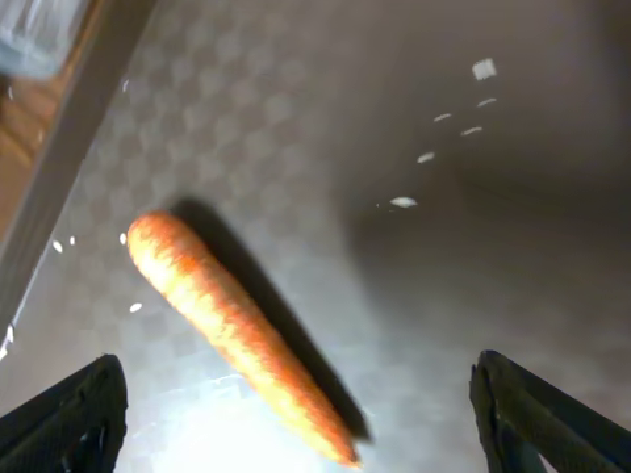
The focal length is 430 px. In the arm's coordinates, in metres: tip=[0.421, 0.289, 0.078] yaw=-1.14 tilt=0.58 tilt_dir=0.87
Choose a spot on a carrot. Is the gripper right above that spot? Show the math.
Carrot: at (235, 334)
Where the gripper would land: (343, 338)
Gap right in the image: about -0.038 m
Gap up in the image: about 0.003 m
Image right, in the arm's axes = (cos(yaw), sin(yaw)) = (cos(-1.14), sin(-1.14)) = (0.418, -0.909)
Image up, in the arm's axes = (-sin(yaw), cos(yaw)) = (0.909, 0.418)
Move = gap right * image right + gap up * image up = -0.038 * (0.418, -0.909) + 0.003 * (0.909, 0.418) = (-0.013, 0.036) m
New position = tip + move = (0.421, 0.289) + (-0.013, 0.036) = (0.408, 0.325) m
Distance to move = sqrt((-0.013)^2 + 0.036^2) = 0.038 m
Lined up (within 0.02 m)? 0.038 >= 0.02, so no
